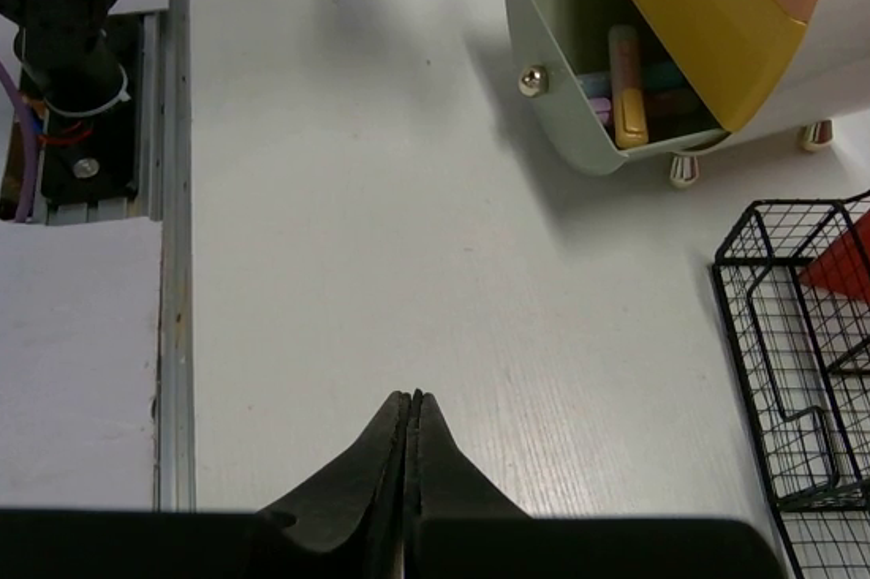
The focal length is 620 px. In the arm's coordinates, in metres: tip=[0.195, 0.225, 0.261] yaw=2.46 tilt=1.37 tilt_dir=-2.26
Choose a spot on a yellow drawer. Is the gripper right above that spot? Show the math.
Yellow drawer: at (731, 38)
Where the gripper would land: (410, 559)
Gap right in the image ≈ 0.181 m
Gap up in the image ≈ 0.275 m
Image right, in the arm's axes = (cos(yaw), sin(yaw)) = (cos(2.46), sin(2.46)) = (-0.777, 0.630)
Image up, in the arm's axes = (-sin(yaw), cos(yaw)) = (-0.630, -0.777)
Move = gap right × image right + gap up × image up = 0.181 × (-0.777, 0.630) + 0.275 × (-0.630, -0.777) = (-0.314, -0.100) m
Goal = tip + move = (0.195, 0.225) + (-0.314, -0.100) = (-0.119, 0.125) m
Distance to move = √((-0.314)² + (-0.100)²) = 0.330 m
Lined up (within 0.02 m)? 0.330 ≥ 0.02, so no
